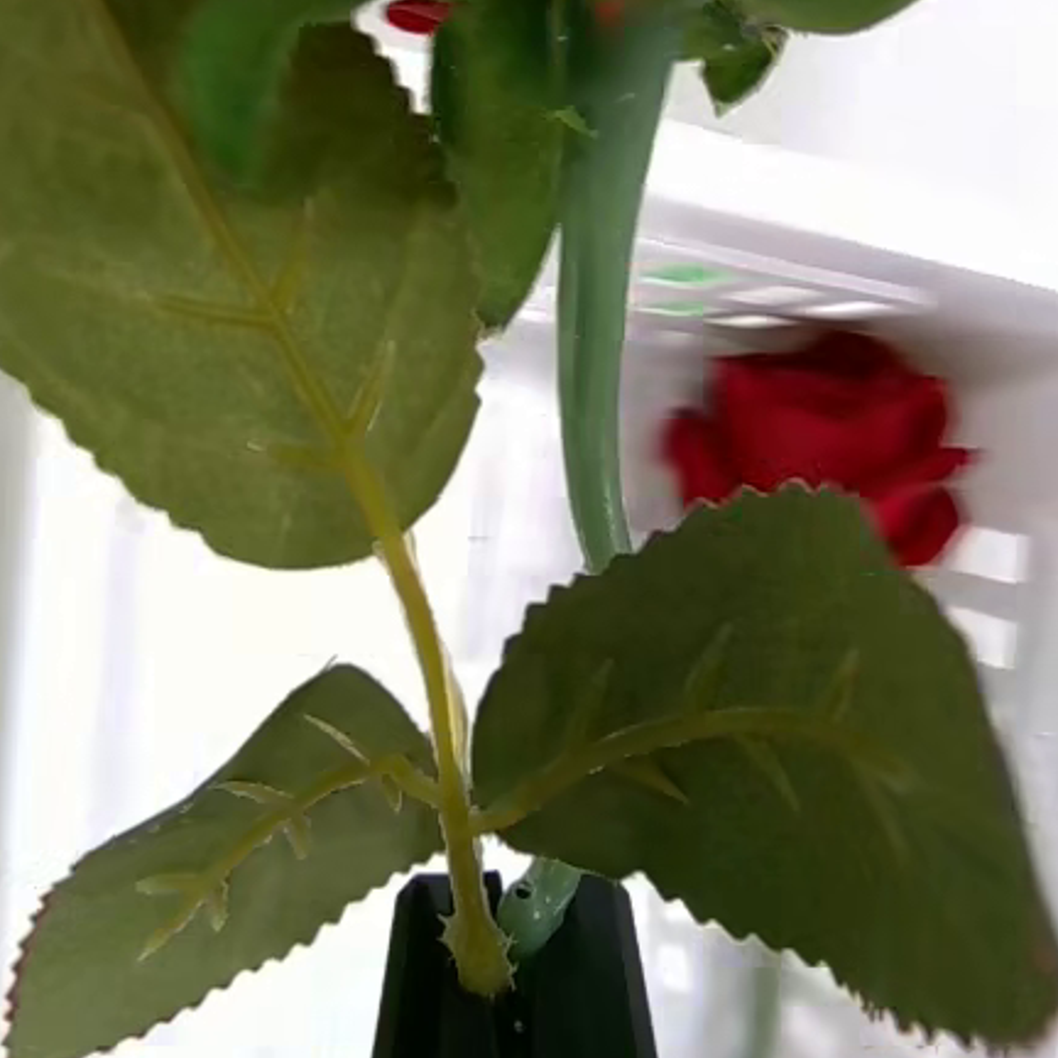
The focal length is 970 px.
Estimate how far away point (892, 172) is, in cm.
34.1
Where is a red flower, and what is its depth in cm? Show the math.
Location: (851, 410)
Edges: (711, 401), (959, 470)
Apparent span = sqrt((959 - 711)^2 + (470 - 401)^2) = 257 px
Real span ≈ 7.8 cm
Depth = focal length * real span / apparent span = 970 * 7.8 / 257 = 29.4 cm
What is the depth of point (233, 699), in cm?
26.6
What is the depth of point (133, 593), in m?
0.255
